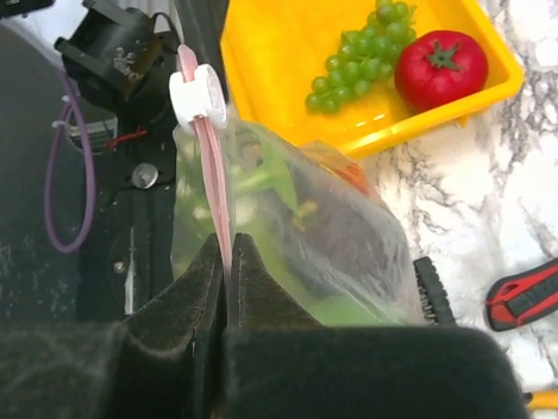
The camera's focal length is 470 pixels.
straight-line distance point [444, 289] to point [519, 133] (cm):
17.1
straight-line distance point [374, 122] to point [120, 252] (cm):
29.6
straight-line distance point [4, 410] to point [14, 321] (cm):
53.2
point [519, 133] z distance from camera (cm):
45.6
farther from lens, point [436, 85] or point [120, 252]:
point [120, 252]
depth to point [444, 289] (cm):
41.9
